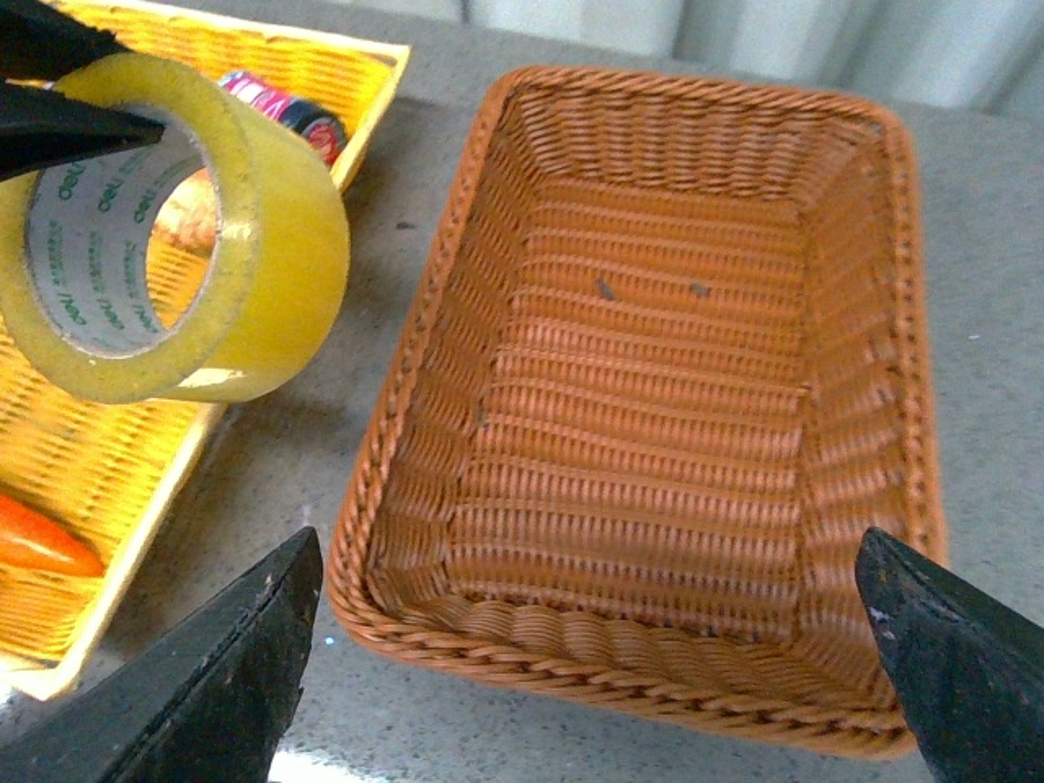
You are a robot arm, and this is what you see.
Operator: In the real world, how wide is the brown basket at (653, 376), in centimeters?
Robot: 24.3 centimeters.
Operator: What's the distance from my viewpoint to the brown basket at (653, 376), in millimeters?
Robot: 354 millimeters.
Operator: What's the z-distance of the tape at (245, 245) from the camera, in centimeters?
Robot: 18.8 centimeters.
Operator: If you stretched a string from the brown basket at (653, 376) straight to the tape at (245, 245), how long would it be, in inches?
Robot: 8.9 inches.
